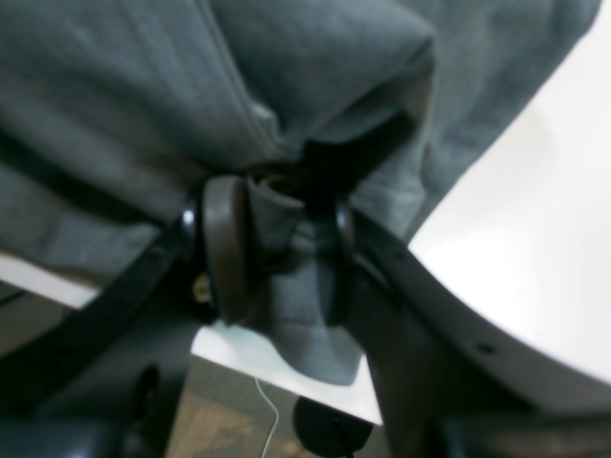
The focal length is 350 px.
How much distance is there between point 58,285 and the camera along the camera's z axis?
10.9cm

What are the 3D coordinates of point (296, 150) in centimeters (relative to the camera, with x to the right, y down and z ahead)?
(-0.3, -2.2, 9.6)

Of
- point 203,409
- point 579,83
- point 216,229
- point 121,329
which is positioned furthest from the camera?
point 203,409

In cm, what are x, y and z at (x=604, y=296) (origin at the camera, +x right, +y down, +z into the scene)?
(11.6, 2.6, 14.4)

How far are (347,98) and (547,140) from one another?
8.8 cm

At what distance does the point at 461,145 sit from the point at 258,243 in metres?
0.070

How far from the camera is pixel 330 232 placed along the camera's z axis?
0.091 meters

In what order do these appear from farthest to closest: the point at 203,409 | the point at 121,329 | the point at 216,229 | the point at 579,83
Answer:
the point at 203,409 → the point at 579,83 → the point at 216,229 → the point at 121,329

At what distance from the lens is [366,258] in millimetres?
82

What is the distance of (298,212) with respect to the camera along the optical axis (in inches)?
3.79

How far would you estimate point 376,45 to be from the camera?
0.081 m

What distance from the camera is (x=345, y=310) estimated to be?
0.298 ft

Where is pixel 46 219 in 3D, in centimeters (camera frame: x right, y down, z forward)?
(-8.3, -0.3, 10.5)

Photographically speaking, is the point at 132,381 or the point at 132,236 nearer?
the point at 132,381

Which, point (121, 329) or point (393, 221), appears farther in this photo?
point (393, 221)

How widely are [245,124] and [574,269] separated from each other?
135mm

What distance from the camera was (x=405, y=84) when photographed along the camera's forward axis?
0.294 feet

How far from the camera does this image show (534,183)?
133mm

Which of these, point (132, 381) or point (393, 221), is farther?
point (393, 221)

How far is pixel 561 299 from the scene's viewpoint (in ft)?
0.461

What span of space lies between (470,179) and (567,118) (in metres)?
0.041

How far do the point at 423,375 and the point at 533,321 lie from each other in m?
0.099

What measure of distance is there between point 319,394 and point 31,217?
0.372ft
